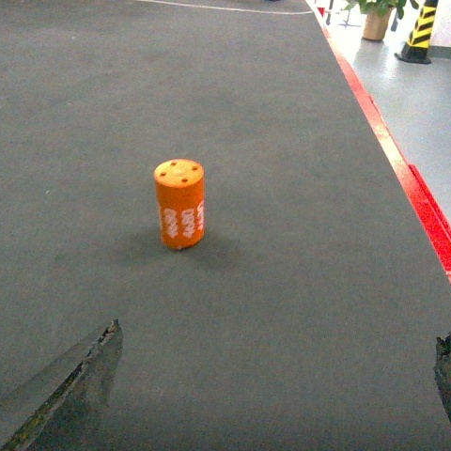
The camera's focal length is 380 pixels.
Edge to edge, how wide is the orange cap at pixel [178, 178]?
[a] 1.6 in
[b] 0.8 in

[a] 1.6 in

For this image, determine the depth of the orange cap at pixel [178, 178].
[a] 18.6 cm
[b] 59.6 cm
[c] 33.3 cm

[c] 33.3 cm

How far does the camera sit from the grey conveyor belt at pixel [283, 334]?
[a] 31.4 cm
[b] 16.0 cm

[a] 31.4 cm

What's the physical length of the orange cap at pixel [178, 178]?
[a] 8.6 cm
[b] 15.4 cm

[a] 8.6 cm

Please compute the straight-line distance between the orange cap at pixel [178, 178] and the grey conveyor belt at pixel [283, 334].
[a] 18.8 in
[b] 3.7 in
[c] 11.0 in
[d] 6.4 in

[d] 6.4 in

